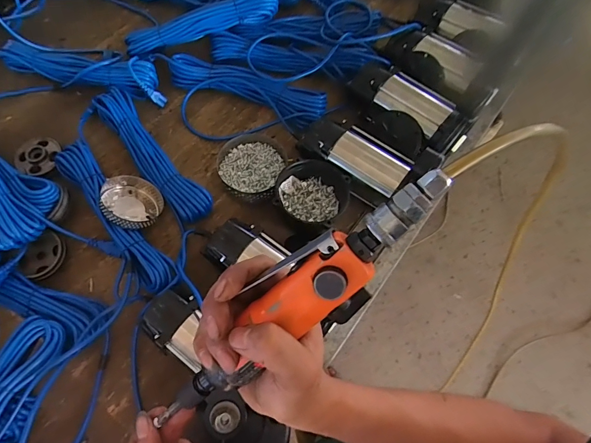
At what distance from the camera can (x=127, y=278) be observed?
593 mm

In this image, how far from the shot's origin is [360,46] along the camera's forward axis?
32.38 inches

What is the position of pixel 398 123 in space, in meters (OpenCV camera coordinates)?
(0.198, -0.190, 0.721)

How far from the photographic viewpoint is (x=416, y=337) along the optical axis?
4.902ft

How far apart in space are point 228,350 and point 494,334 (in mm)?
1630

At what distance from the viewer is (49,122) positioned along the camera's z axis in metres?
0.75

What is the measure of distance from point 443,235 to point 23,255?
1541 mm

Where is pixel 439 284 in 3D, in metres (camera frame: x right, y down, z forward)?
(0.620, 0.274, 1.624)

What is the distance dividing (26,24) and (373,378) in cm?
154.4

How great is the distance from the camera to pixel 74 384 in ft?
1.87

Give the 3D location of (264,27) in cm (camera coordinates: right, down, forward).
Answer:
(-7.2, -44.2, 82.5)

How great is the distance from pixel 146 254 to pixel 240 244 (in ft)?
0.54

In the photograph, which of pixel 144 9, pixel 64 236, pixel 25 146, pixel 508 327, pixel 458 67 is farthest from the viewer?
pixel 508 327

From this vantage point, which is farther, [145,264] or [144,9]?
[144,9]

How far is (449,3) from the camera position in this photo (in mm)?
804

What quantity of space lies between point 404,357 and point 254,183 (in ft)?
3.57

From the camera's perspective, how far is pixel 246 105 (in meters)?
0.80

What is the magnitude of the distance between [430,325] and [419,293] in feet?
0.43

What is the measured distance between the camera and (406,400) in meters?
0.30

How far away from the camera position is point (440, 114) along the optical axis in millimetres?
705

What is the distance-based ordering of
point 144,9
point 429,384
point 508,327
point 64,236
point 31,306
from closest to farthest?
point 31,306, point 64,236, point 144,9, point 429,384, point 508,327

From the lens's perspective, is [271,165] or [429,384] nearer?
[271,165]

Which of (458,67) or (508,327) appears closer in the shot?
(458,67)
